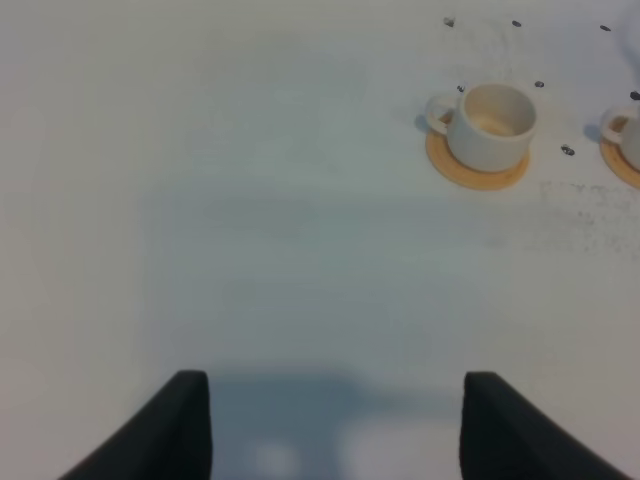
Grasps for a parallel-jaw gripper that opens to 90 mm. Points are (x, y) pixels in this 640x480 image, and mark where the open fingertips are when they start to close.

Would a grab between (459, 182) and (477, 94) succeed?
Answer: Yes

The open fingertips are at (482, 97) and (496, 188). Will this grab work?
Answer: Yes

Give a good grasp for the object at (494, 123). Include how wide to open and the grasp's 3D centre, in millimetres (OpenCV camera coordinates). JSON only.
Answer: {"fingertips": [[413, 122], [534, 147]], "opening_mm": 85, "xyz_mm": [103, -76, 424]}

